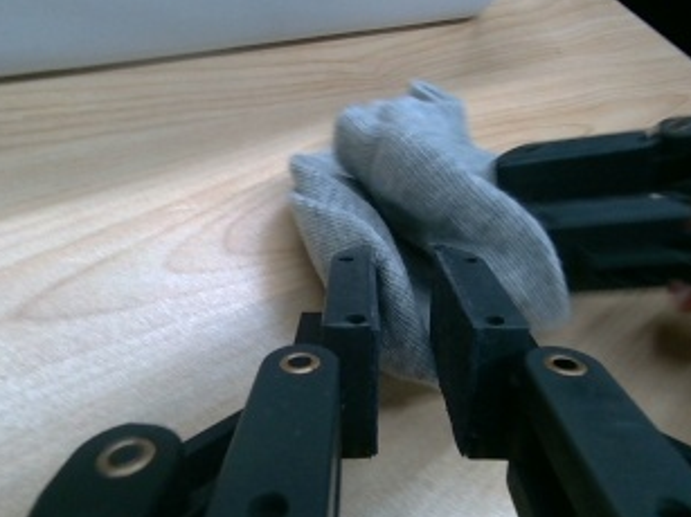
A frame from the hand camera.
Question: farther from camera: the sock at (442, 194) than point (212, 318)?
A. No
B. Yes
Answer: A

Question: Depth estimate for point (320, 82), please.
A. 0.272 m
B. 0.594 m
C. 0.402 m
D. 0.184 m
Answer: D

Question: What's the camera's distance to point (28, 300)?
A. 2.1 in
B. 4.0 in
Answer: B

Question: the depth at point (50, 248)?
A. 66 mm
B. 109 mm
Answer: B

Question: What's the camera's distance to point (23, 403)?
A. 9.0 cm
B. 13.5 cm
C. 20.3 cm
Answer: A

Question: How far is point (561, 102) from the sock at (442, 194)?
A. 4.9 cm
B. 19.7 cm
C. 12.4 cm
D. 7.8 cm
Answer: B

